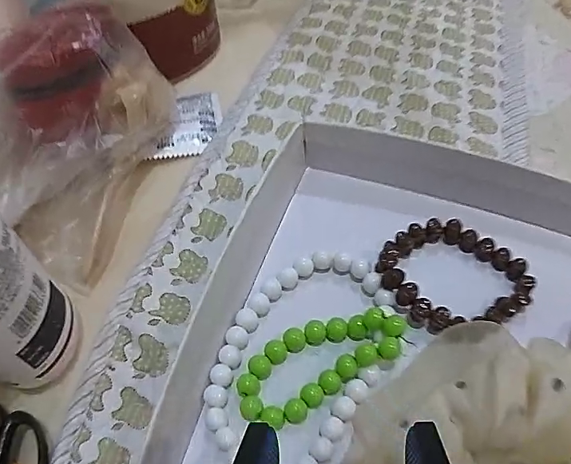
The distance from the camera to point column 259, row 83 is 32.9 cm.
Looking through the camera, point column 271, row 423 is about 18.4 cm away.
From the viewpoint of this photo, point column 430, row 404 is 16.3 cm away.
